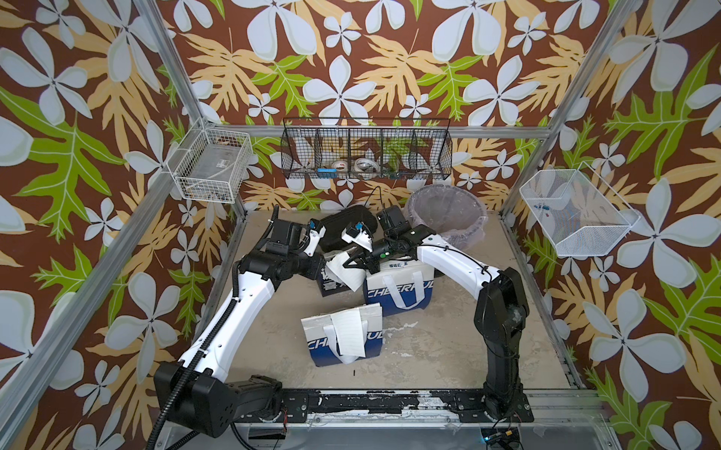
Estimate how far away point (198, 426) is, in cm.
41.2
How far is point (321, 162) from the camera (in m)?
1.011
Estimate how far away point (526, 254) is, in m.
1.127
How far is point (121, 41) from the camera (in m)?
0.633
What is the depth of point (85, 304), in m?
0.507
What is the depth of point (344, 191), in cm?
119.2
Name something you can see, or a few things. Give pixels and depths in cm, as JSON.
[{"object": "front white receipt", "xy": [347, 325], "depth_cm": 67.8}, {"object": "black base rail", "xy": [403, 405], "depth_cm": 76.4}, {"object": "tape roll in basket", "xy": [367, 167], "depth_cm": 99.2}, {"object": "blue item in black basket", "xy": [323, 172], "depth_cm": 91.0}, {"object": "black wire basket", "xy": [319, 147], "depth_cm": 98.1}]
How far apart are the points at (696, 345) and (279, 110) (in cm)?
118.1
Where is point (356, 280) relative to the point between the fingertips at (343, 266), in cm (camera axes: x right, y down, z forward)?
4.0, 4.3, 1.5
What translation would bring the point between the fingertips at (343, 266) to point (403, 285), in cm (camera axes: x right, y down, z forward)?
17.5, 5.1, -1.7
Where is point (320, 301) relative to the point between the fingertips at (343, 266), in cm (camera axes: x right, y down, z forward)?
-8.8, 13.6, 15.0
